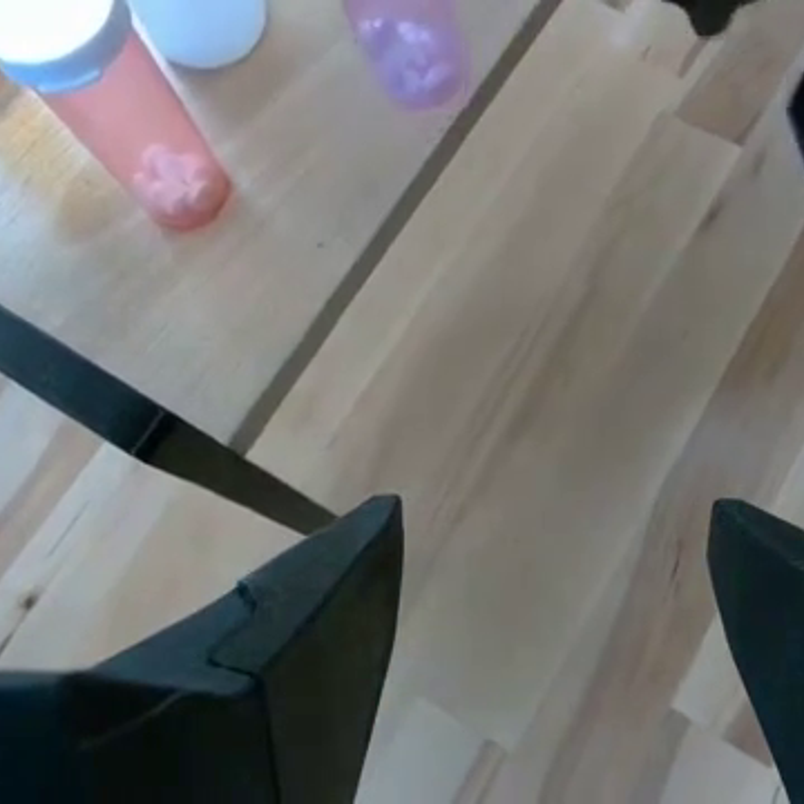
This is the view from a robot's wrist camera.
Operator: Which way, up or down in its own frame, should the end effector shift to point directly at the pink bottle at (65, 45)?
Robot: up
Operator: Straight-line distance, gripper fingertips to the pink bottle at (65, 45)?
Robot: 12.4cm
